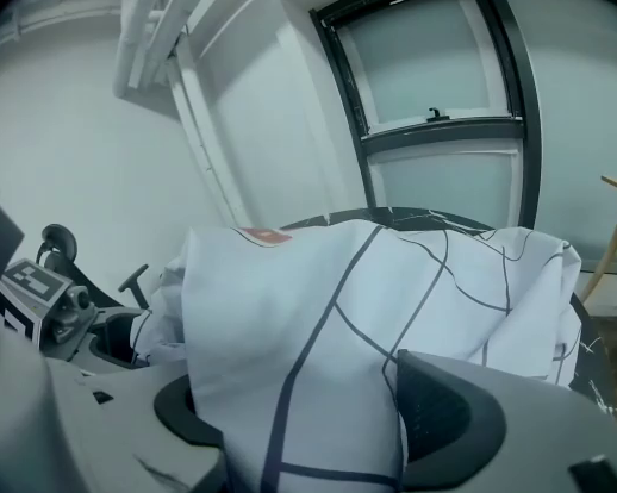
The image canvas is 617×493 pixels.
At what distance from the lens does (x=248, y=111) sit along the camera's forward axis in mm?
888

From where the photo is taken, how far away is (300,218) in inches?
43.41

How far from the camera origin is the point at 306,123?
0.766 m

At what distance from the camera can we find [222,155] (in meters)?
0.962

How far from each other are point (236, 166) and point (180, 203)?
1.661 feet

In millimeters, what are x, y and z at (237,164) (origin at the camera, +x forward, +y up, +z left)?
(1154, 560, 486)

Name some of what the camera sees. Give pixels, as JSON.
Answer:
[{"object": "tablecloth", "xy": [297, 398]}]

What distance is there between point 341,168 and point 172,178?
1205 mm

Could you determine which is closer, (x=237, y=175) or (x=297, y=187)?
(x=297, y=187)

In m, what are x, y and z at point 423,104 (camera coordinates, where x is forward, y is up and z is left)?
(0.688, 0.741, -0.565)

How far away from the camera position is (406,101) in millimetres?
727

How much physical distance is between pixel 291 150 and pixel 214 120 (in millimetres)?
680

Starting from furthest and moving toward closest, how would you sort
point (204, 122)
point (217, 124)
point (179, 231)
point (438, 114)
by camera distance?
1. point (179, 231)
2. point (217, 124)
3. point (204, 122)
4. point (438, 114)

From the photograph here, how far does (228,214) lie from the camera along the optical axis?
3.820 ft

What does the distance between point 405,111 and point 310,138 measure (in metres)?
0.537

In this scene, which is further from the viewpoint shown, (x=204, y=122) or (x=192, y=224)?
(x=192, y=224)

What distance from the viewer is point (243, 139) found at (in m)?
1.014

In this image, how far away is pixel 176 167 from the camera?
1.148 metres
